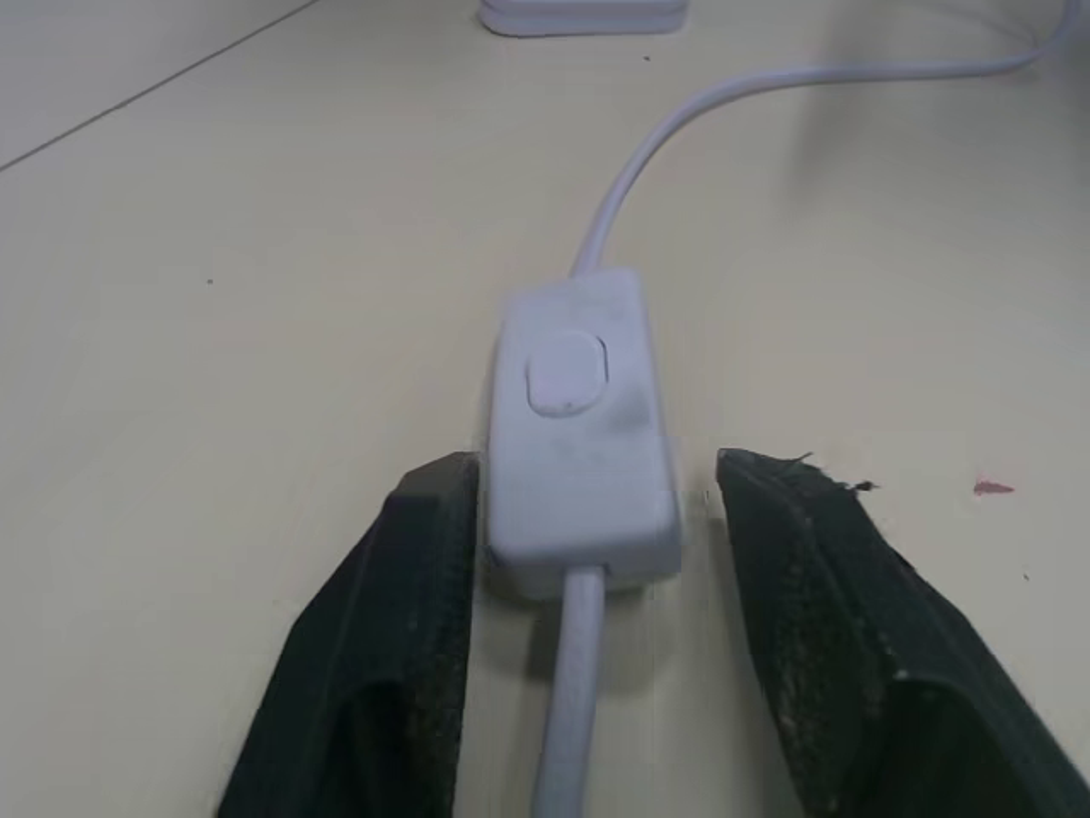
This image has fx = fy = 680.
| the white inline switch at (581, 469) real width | 0.025 m. |
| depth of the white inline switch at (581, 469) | 0.091 m. |
